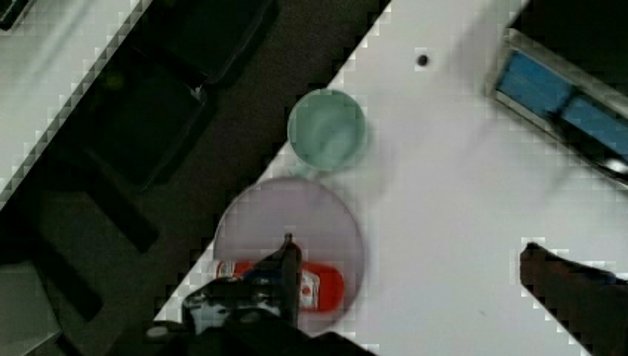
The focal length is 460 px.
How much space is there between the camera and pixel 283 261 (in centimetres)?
13.6

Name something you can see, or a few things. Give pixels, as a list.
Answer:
- mug (326, 129)
- plate (289, 223)

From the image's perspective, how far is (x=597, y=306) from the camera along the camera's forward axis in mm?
125

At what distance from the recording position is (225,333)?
0.101m

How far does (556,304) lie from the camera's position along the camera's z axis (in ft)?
0.480

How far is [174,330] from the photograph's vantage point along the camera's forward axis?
0.316 feet

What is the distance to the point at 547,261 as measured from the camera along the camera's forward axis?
15.2cm

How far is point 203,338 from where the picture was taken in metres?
0.101
